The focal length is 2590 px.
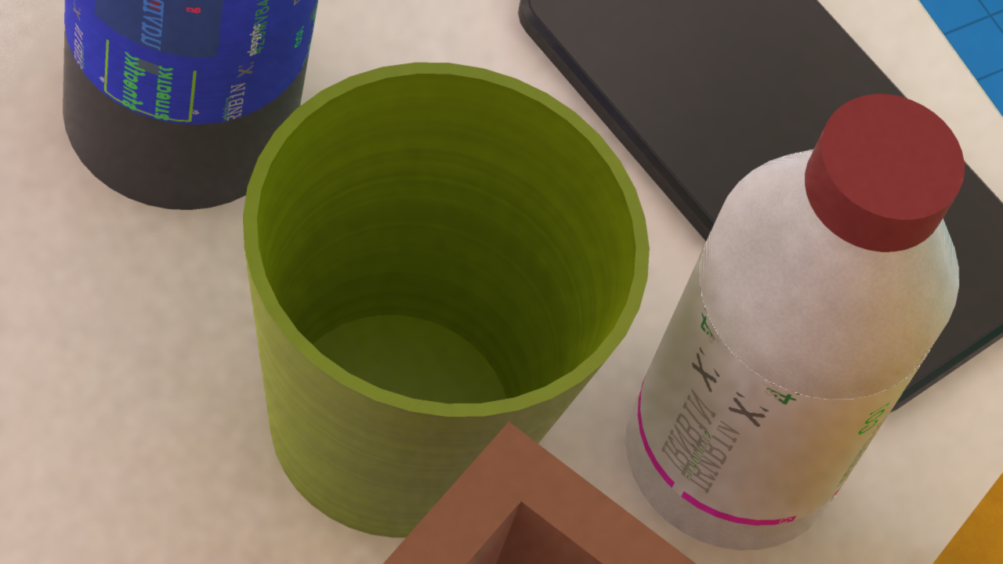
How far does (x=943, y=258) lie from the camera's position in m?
0.546

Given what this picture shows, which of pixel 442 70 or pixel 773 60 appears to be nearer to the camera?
pixel 442 70

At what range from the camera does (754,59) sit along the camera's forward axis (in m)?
0.691

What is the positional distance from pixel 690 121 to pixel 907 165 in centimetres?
15.9

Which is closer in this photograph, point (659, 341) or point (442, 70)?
point (442, 70)

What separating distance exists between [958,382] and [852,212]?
155mm

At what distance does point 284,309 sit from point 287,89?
5.8cm

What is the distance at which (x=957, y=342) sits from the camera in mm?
657

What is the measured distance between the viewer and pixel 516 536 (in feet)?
1.649

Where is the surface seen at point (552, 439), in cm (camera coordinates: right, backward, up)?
(1.2, -63.4, -3.9)

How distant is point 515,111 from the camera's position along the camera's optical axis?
57.6cm

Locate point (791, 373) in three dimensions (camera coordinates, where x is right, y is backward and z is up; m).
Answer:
(0.062, -0.551, -0.019)

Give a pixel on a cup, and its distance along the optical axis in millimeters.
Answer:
[431, 280], 628 millimeters

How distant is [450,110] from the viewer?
1.905 ft

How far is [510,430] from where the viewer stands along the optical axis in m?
0.498

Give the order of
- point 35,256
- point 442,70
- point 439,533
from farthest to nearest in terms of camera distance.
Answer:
point 35,256
point 442,70
point 439,533

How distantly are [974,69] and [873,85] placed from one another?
3.077 feet

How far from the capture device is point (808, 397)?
1.828 feet
